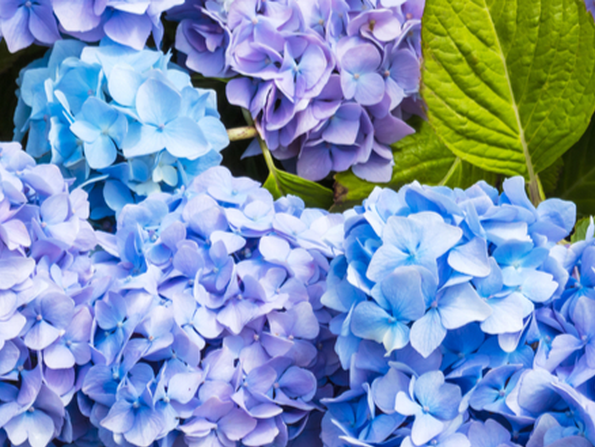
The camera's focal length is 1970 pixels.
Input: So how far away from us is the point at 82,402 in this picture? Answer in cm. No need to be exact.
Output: 67 centimeters
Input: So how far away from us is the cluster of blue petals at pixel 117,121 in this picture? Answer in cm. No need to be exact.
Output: 73 centimeters
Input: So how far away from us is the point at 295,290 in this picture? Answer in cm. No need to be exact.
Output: 68 centimeters
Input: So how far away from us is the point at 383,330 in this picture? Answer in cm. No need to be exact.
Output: 65 centimeters
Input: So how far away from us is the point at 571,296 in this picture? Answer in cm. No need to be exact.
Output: 67 centimeters
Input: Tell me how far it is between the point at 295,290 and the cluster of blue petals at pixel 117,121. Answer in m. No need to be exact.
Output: 0.11 meters
